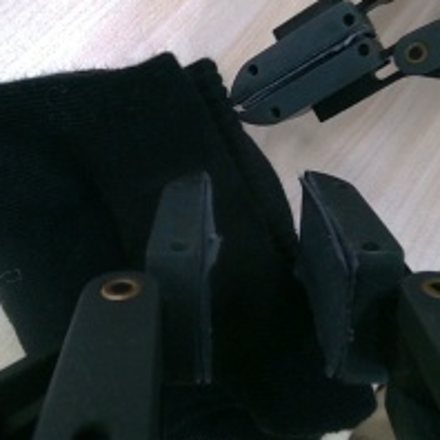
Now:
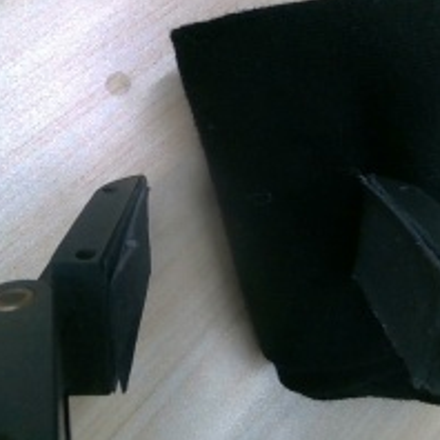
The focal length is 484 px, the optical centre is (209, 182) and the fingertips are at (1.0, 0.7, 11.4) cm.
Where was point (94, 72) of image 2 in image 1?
out of view
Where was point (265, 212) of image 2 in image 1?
[21, 289]
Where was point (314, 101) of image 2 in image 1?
[39, 174]
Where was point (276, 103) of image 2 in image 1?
[4, 181]
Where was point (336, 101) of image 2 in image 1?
[61, 171]
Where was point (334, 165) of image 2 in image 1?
[81, 229]
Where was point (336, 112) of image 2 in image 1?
[66, 182]
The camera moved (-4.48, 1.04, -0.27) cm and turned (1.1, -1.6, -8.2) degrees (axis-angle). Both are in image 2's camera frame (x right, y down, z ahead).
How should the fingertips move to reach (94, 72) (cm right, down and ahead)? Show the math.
Match in image 1: out of view, so can't triangulate
Estimated depth ~ 12.3 cm
Right of the camera = (x - centre x) * depth / focal length = (94 - 209) * 12.3 / 484 = -2.9 cm
Down from the camera = (y - centre y) * depth / focal length = (72 - 182) * 12.3 / 484 = -2.8 cm
From the fingertips = (right, down, depth) - fingertips = (-2.9, -2.8, 12.3) - (1.0, 0.7, 11.4) = (-3.9, -3.5, 0.9) cm
Between the fingers? no
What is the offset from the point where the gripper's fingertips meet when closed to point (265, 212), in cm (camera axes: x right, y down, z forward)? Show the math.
Match in image 1: (21, 289)
Lens distortion: small
Corrected for the turn = (21, 289) rotated by (-1.1, 1.6, 8.2) degrees = (22, 271)
Parallax in x = 22 - 265 = -243 px
Pixels from centre = 22 - 209 = -187 px
Depth = (focal length * move right - pixels from centre * move ahead) / parallax = (484 * (-4.48) - (-187) * (-0.27)) / (-243) = (-2168.32 - 50.49) / (-243) = -2218.81 / (-243) = 9.1 cm
Right of the camera = (x - centre x) * depth / focal length = (265 - 209) * 9.1 / 484 = 1.1 cm
Down from the camera = (y - centre y) * depth / focal length = (212 - 182) * 9.1 / 484 = 0.6 cm
From the fingertips = (right, down, depth) - fingertips = (1.1, 0.6, 9.1) - (1.0, 0.7, 11.4) = (0.1, -0.1, -2.3) cm
Between the fingers? yes
